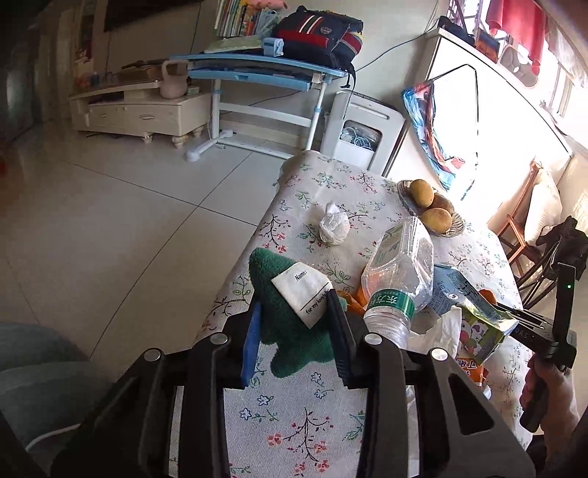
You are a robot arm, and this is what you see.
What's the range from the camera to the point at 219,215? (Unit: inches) 34.3 in
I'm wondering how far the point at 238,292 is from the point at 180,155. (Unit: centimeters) 120.3 cm
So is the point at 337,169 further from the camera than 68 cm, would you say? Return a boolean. false
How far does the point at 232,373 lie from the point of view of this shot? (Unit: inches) 2.6 in
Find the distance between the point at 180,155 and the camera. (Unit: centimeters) 111.1 cm
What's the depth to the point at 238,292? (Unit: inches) 7.7 in
